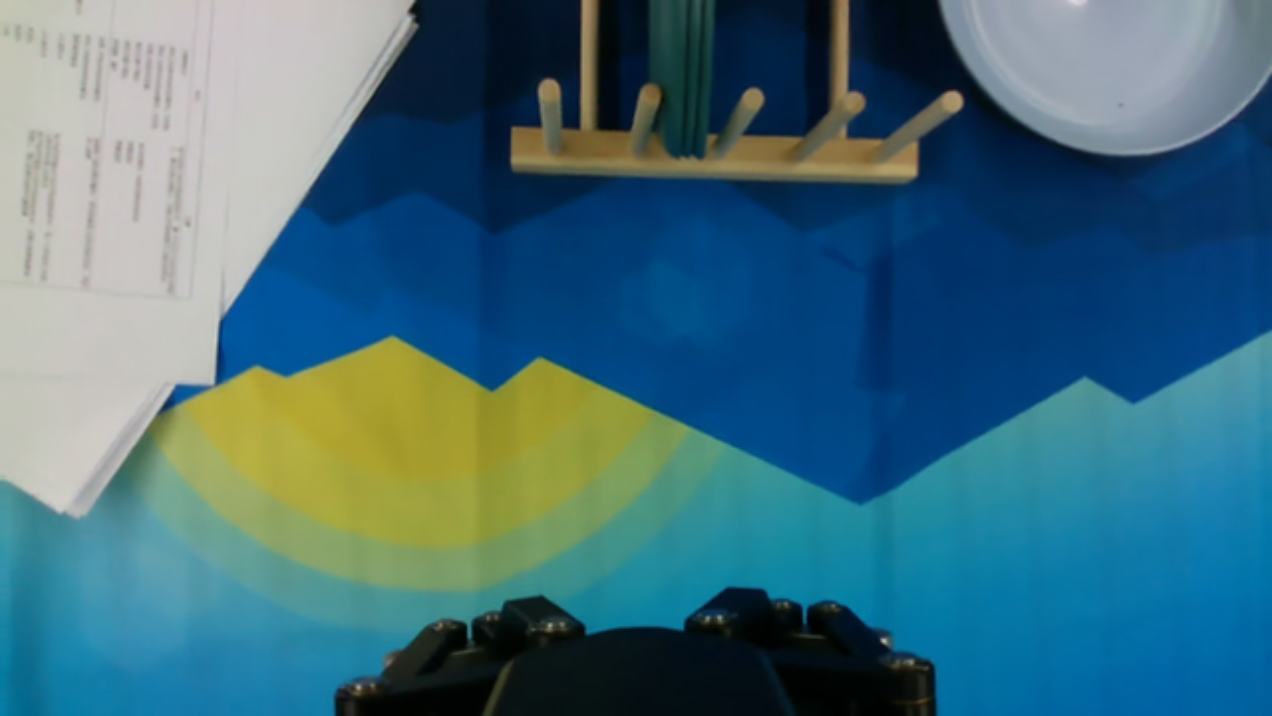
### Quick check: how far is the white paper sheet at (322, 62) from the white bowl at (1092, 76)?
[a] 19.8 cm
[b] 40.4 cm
b

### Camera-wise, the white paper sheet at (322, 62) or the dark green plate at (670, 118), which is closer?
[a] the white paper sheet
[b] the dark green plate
b

